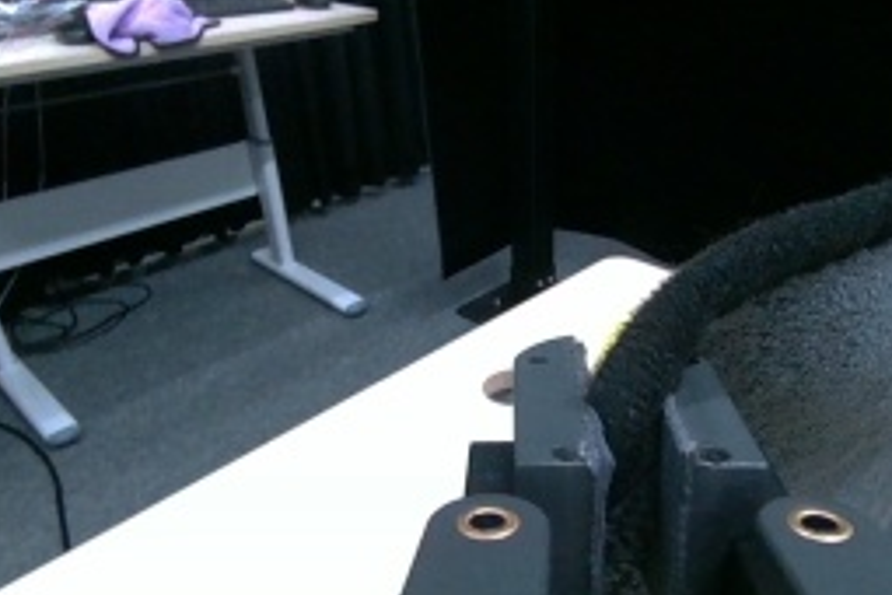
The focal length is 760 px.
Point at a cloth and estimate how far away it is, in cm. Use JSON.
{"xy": [148, 15], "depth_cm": 154.8}
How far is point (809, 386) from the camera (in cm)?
11.7
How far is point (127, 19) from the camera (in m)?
1.532
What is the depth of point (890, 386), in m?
0.133
